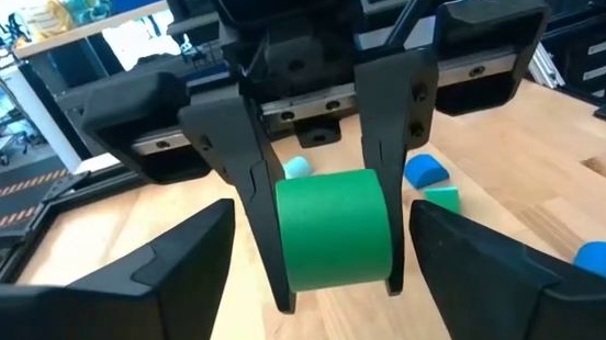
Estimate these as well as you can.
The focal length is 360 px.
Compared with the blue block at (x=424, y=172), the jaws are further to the left in the image.
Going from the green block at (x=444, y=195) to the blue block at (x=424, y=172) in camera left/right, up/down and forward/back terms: 0.4 cm to the left, 2.0 cm up and 4.0 cm forward.
